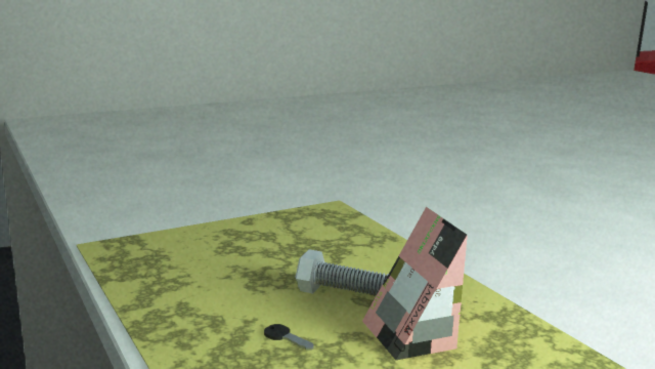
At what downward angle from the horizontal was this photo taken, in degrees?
18
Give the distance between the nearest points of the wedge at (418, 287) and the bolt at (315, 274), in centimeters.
1.2
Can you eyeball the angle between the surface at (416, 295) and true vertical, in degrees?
29
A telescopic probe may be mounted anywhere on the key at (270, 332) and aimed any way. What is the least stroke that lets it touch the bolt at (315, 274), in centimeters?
5.5
